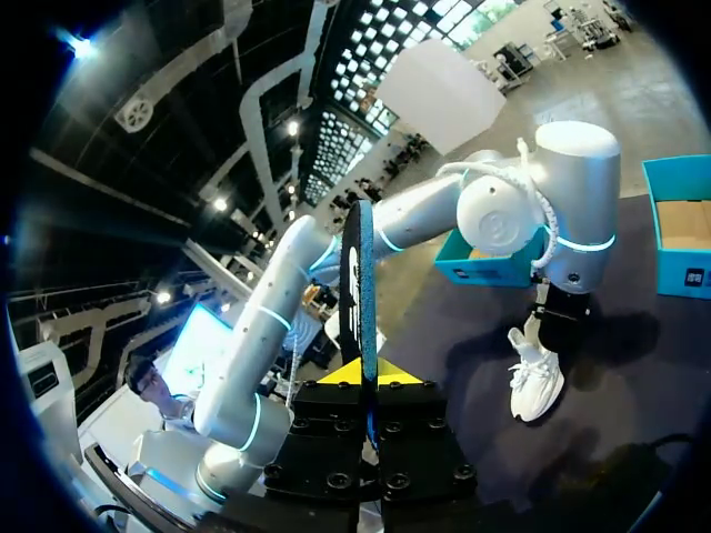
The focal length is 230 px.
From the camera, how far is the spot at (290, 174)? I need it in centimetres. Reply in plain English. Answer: From the lens, the spot at (290, 174) is about 715 centimetres away.
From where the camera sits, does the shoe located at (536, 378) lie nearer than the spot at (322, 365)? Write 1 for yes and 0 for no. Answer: 1
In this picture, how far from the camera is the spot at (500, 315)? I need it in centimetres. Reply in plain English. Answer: Along the camera's viewing axis, the spot at (500, 315) is 62 centimetres out.
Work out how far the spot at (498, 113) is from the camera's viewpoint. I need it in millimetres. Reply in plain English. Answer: The z-distance from the camera to the spot at (498, 113) is 4204 millimetres.
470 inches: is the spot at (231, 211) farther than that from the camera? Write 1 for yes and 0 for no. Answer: 0
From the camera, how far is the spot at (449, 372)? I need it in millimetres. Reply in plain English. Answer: The z-distance from the camera to the spot at (449, 372) is 643 millimetres.
